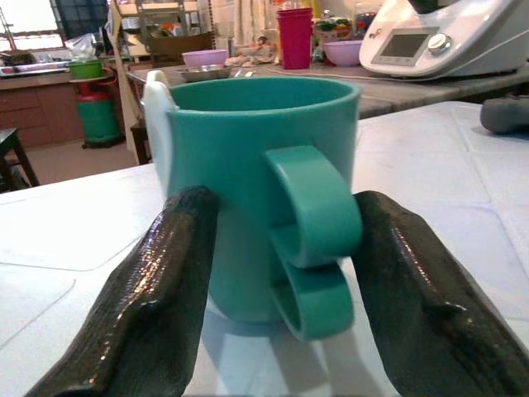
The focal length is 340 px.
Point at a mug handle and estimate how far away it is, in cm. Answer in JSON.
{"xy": [310, 236], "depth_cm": 7.3}
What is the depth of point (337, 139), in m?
0.110
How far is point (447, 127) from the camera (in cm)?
41.0
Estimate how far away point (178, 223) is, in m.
0.078
